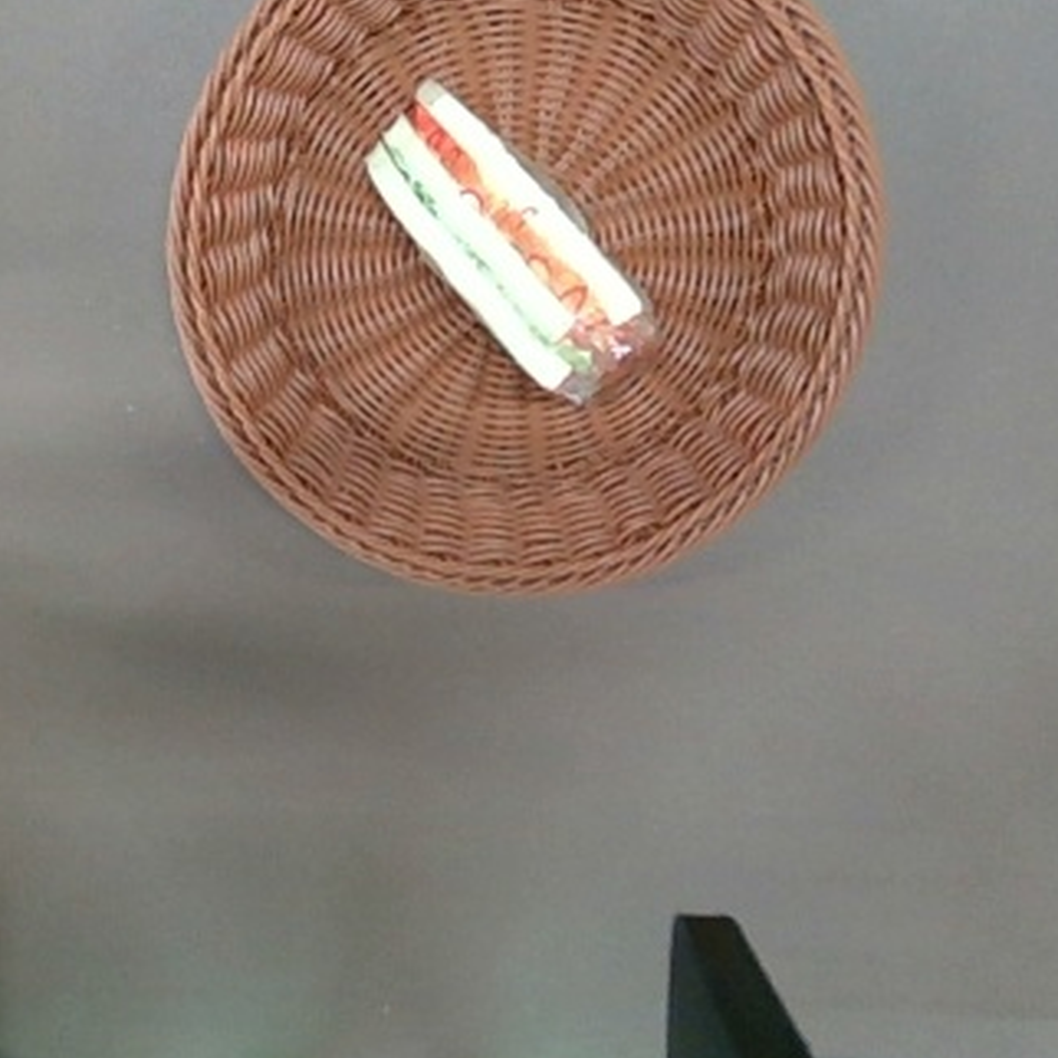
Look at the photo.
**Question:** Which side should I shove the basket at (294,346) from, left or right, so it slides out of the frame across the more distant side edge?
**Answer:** Left

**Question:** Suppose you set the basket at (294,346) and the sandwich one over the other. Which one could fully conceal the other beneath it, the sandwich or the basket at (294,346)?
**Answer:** The basket

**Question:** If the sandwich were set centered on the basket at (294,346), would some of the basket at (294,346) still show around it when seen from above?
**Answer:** Yes

